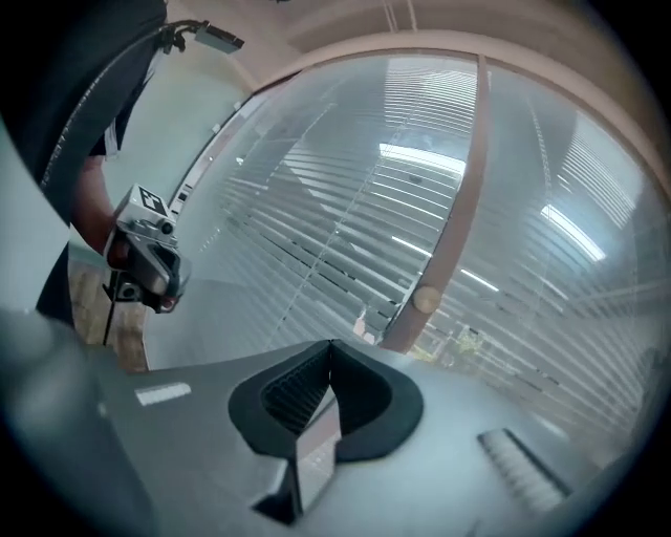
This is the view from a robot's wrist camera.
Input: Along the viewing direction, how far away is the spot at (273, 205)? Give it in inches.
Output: 14.5in from the camera.
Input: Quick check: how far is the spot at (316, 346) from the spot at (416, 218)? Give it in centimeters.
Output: I'd say 22.3cm.
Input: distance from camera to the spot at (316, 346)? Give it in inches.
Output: Looks like 3.7in.
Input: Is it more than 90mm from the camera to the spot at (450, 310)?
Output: Yes
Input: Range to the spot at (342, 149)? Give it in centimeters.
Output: Roughly 33.0cm.
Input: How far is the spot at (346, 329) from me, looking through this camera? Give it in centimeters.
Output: Maybe 22.6cm.
